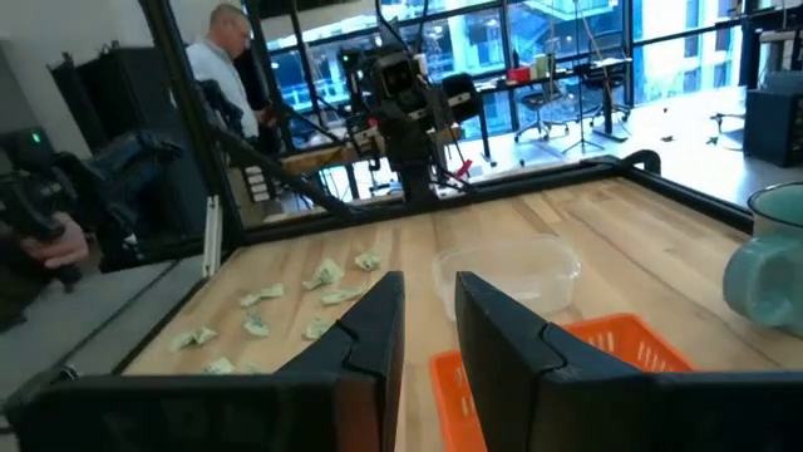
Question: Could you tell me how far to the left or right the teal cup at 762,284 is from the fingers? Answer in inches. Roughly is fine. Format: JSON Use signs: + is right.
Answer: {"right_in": 10}

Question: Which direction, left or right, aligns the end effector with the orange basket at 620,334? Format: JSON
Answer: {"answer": "right"}

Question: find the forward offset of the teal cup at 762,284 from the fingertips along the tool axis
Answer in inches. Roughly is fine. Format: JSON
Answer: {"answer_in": 6}

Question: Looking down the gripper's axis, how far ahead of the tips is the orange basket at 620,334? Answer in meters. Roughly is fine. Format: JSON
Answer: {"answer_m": 0.15}

